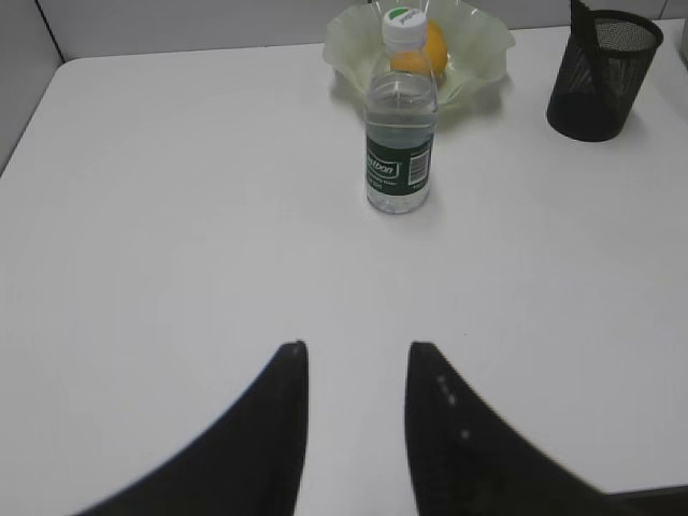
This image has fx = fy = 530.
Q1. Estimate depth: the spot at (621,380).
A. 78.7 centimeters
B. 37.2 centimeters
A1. B

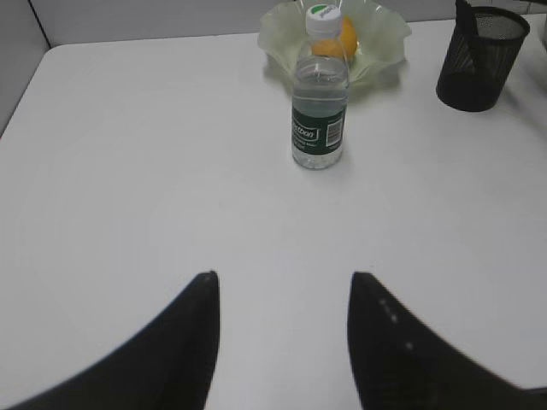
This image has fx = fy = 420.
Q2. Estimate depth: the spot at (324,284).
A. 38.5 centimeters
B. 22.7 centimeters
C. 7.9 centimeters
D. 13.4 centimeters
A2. A

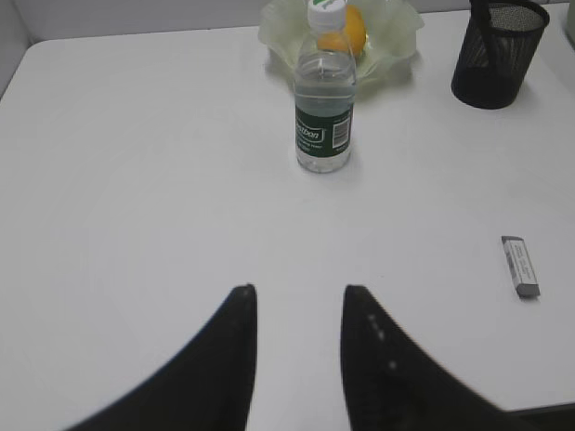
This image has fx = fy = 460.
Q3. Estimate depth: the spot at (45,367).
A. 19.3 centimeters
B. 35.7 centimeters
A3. B

